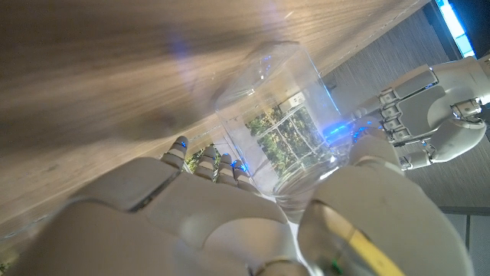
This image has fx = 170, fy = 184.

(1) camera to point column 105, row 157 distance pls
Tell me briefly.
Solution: 14.7 centimeters, roughly.
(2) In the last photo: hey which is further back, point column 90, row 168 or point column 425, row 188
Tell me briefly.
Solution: That would be point column 425, row 188.
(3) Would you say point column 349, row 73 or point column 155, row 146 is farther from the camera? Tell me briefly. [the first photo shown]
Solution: Point column 349, row 73 is more distant.
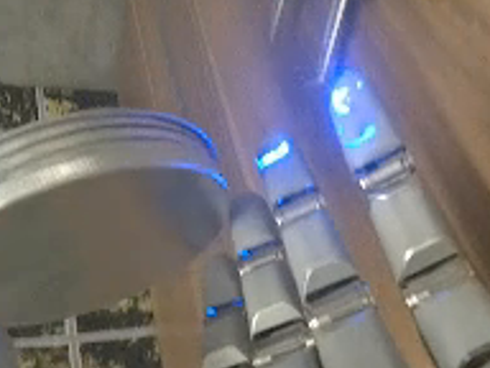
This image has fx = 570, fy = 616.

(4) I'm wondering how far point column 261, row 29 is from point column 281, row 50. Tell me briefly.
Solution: Somewhere around 4.2 centimeters.
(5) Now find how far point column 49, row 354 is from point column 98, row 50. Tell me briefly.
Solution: About 50.3 centimeters apart.
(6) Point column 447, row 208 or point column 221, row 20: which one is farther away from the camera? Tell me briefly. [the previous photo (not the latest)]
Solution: That would be point column 447, row 208.
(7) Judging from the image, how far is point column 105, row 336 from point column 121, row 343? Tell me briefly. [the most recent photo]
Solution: I'd say 2.2 centimeters.
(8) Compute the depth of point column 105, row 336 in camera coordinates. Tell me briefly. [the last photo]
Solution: The depth is 72.2 centimeters.
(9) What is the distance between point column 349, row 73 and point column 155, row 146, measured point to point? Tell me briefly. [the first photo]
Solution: That's roughly 159.7 centimeters.
